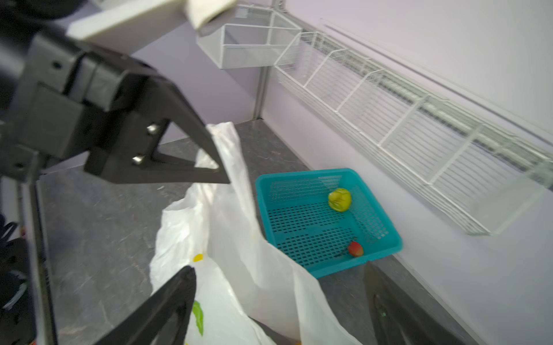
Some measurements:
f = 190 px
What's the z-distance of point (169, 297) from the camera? 7.0 cm
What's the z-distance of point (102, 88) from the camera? 9.5 cm
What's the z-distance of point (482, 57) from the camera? 36.7 cm
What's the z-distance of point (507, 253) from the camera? 43.1 cm
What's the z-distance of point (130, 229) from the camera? 46.4 cm
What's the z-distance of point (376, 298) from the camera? 8.4 cm
